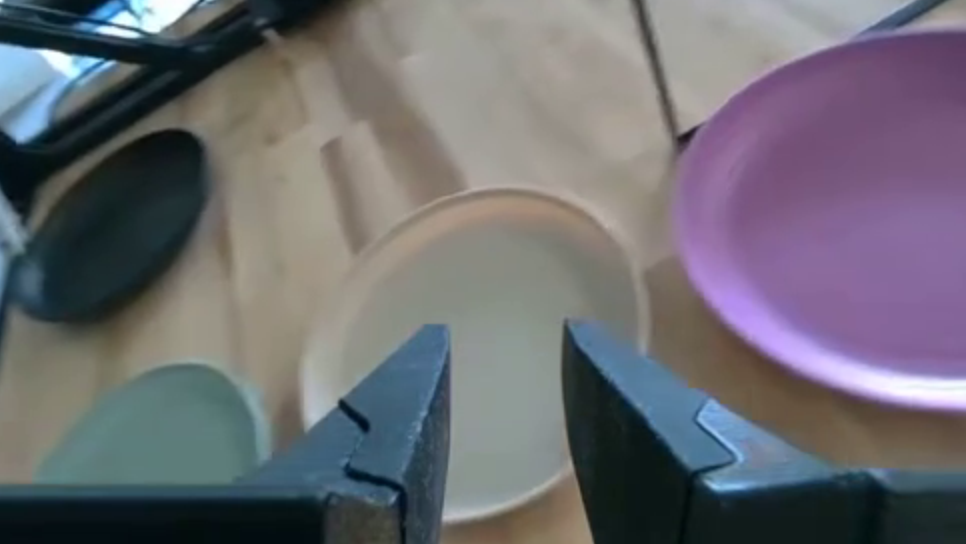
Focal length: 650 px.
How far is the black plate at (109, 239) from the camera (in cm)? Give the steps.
Real size ~ 18.8 cm
Edges: (27, 311), (205, 150)
Size in the image = sqrt((205 - 27)**2 + (311 - 150)**2) = 240 px
Distance from the camera = focal length * real size / size in the image = 650 * 18.8 / 240 = 50.9 cm
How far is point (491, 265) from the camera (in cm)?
37.3
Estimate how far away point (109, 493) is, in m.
0.035
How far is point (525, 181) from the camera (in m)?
0.404
